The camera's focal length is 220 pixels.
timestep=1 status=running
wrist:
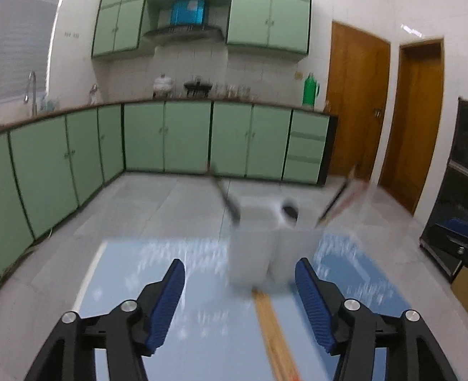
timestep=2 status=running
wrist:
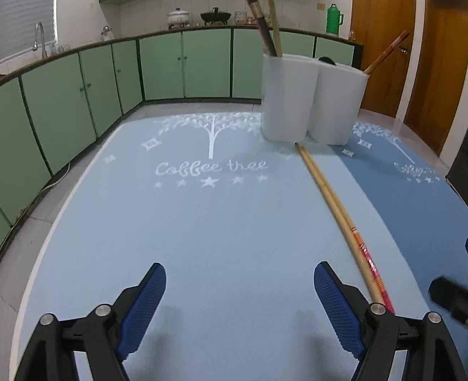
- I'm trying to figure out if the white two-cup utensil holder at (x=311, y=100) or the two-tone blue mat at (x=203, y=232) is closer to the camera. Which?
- The two-tone blue mat
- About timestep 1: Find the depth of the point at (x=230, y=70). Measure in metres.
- 2.26 m
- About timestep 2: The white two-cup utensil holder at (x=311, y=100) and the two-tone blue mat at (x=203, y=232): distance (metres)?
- 0.23 m
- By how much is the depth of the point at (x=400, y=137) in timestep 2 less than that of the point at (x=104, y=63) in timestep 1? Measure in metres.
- 0.33 m
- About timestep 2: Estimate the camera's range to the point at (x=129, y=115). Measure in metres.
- 1.90 m
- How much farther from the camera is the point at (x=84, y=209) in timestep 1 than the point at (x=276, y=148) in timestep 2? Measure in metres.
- 1.17 m
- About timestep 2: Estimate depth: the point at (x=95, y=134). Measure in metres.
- 1.40 m
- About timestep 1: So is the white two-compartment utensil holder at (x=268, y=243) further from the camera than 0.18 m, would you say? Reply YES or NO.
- YES
